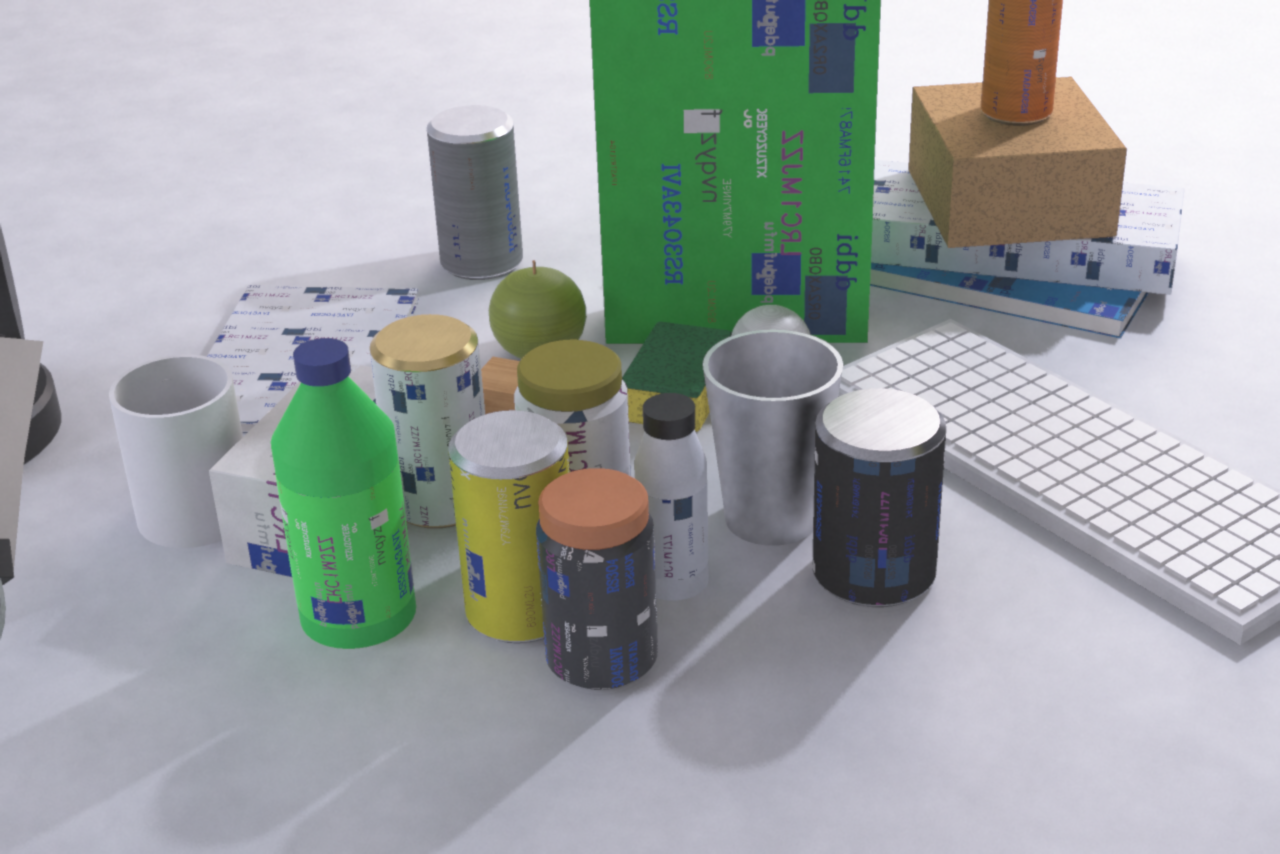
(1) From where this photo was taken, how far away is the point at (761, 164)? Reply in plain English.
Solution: About 1.26 meters from the camera.
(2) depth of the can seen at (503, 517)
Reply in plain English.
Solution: 1.01 meters, roughly.
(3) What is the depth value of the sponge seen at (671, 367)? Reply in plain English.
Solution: Close to 1.25 meters.
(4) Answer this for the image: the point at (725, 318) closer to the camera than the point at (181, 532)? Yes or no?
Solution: no
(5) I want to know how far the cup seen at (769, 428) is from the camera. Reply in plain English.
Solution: It's roughly 1.07 meters from the lens.
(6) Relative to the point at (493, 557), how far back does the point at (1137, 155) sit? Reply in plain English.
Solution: Close to 0.57 meters.
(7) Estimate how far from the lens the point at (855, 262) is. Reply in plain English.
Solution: It's about 1.30 meters away.
